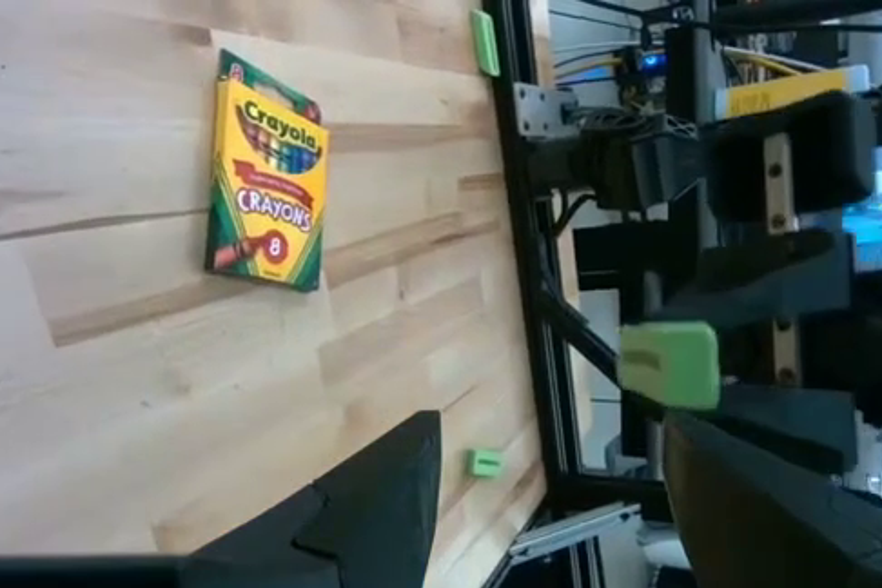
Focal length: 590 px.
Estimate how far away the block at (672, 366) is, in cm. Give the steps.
Actual span ≈ 2.9 cm
Edge pixels: (617, 366), (719, 366)
Span in the image = 719 − 617 = 102 px
Depth = focal length × actual span ÷ span in the image = 590 × 2.9 ÷ 102 = 16.8 cm
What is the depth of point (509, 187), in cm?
59.0
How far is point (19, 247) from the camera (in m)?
0.22
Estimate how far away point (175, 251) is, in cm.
27.2
